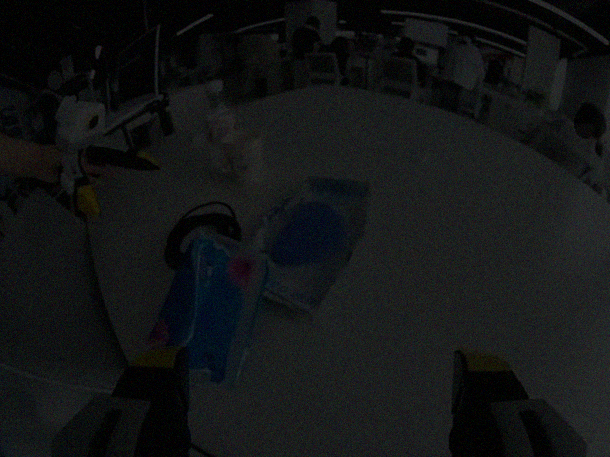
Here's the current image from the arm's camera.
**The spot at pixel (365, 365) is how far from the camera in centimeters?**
18.9

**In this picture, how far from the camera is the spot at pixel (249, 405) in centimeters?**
16.6

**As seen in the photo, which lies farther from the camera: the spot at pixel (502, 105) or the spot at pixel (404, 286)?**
spot at pixel (502, 105)

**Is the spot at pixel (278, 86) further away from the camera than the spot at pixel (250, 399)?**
Yes.

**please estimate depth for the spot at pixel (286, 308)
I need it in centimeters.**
23.8

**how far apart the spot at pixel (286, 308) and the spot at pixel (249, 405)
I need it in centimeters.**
10.5

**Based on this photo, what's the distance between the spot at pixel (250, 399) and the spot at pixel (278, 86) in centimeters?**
483.7

